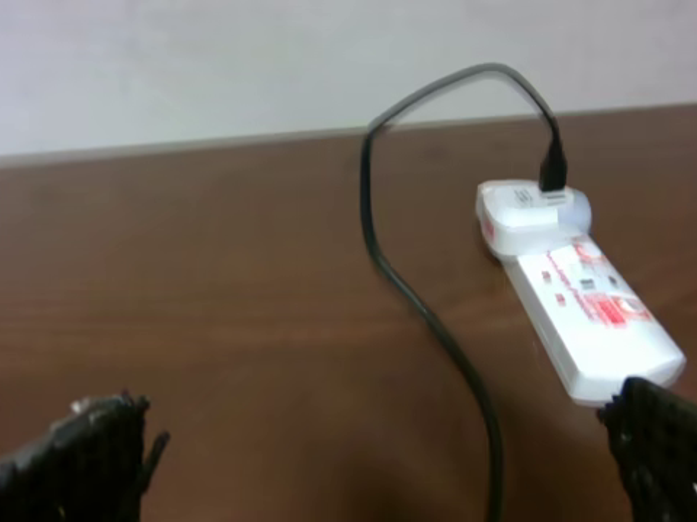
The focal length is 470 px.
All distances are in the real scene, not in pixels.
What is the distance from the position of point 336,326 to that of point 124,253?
0.206 m

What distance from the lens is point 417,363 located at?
0.925ft

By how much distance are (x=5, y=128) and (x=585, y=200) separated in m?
0.635

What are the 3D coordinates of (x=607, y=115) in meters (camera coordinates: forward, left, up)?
(0.556, -0.313, 0.176)

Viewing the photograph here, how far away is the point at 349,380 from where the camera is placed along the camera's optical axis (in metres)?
0.275

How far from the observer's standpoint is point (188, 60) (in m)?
0.534

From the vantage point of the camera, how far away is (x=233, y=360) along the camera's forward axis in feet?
0.968

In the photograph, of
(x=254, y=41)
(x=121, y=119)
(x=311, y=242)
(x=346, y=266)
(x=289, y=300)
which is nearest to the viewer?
(x=289, y=300)

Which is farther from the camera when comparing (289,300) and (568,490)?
(289,300)

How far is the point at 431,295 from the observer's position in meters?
0.328

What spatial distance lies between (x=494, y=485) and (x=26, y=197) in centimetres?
51.4

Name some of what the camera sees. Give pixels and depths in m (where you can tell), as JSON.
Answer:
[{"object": "cable", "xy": [398, 282]}, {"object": "socket", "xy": [583, 297], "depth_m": 0.280}]

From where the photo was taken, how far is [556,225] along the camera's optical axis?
31.1 cm

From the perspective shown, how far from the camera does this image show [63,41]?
0.515 metres

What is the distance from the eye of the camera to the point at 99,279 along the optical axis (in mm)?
372

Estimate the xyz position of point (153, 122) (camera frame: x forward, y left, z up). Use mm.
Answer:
(574, 236, 168)

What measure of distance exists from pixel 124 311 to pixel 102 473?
0.285 meters

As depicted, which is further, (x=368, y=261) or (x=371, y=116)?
(x=371, y=116)
